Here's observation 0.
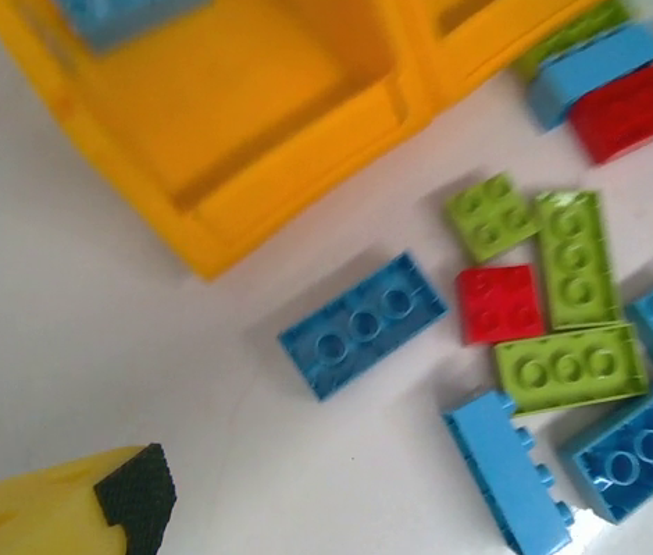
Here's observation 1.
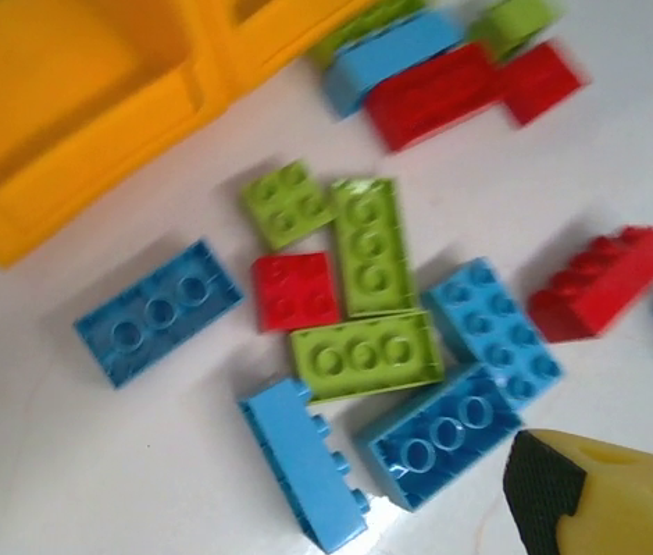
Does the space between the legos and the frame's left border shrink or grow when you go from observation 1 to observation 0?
grow
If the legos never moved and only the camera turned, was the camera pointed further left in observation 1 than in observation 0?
no
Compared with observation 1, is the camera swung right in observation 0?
no
